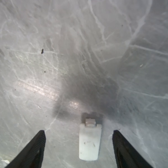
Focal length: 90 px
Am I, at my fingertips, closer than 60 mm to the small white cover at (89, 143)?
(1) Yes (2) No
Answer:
1
